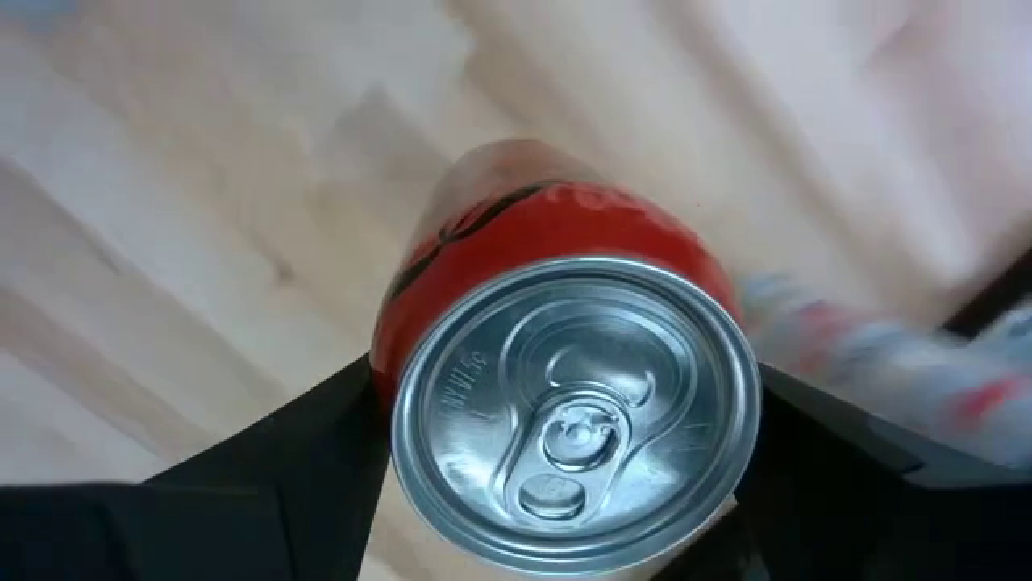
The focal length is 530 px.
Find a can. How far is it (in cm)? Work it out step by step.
Location: (568, 376)
Edges: (389, 292), (746, 461)
Span in the image = √((746 − 389)² + (461 − 292)²) = 395 px
Actual span ≈ 6.5 cm
Depth = focal length × actual span ÷ span in the image = 530 × 6.5 ÷ 395 = 8.7 cm
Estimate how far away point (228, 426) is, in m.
0.256
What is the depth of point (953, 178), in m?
0.269
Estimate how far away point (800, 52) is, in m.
0.246
